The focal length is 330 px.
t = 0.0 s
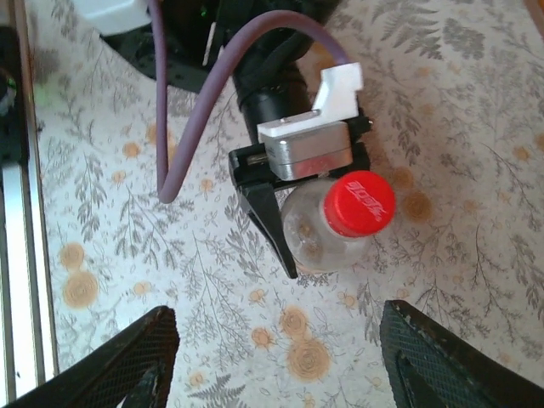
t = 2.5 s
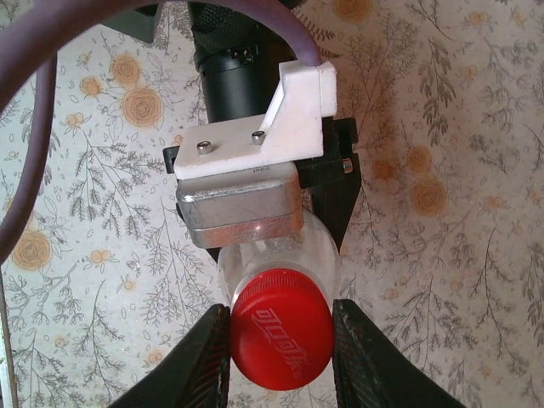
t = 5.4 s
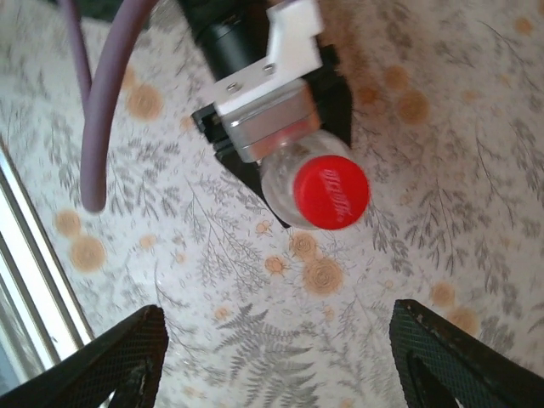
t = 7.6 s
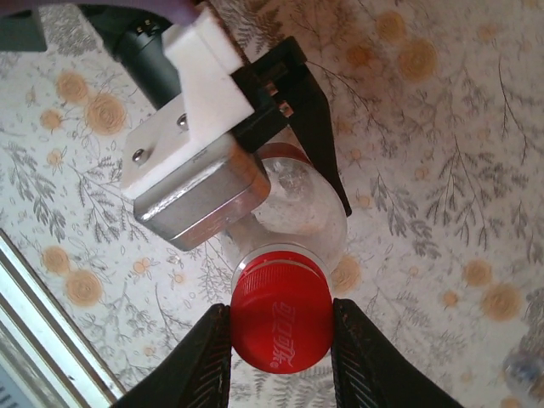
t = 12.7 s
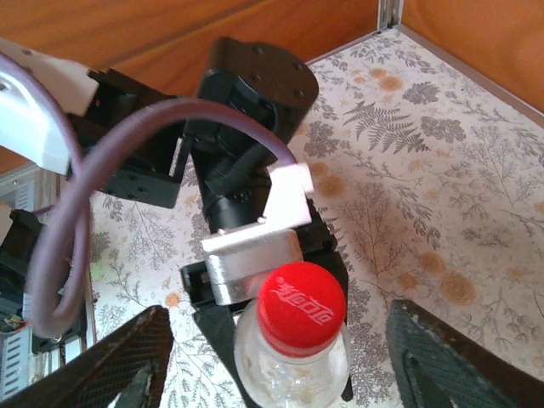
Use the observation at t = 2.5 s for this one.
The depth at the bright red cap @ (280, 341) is 9 centimeters.
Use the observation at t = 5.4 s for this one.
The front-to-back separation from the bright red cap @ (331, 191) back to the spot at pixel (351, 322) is 25 centimeters.
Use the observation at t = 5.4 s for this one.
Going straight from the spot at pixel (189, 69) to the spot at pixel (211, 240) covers 19 centimeters.
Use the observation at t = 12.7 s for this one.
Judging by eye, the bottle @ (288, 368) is 12 centimeters from the camera.
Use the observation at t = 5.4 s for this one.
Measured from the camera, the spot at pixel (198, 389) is 37 centimeters away.
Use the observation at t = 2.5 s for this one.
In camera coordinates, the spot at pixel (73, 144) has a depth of 33 centimeters.
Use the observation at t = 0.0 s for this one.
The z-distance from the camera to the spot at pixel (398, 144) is 42 centimeters.
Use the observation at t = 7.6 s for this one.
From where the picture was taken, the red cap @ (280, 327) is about 9 centimeters away.
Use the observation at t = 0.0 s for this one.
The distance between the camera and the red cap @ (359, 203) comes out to 14 centimeters.
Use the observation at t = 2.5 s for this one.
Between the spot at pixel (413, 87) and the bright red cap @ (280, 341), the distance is 33 centimeters.
